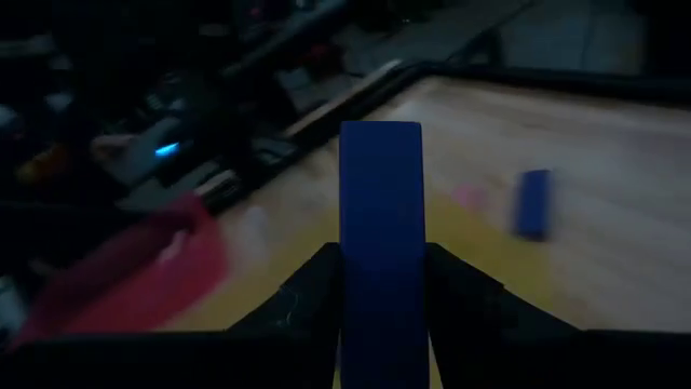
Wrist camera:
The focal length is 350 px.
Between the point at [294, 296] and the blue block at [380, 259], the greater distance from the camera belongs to the blue block at [380, 259].
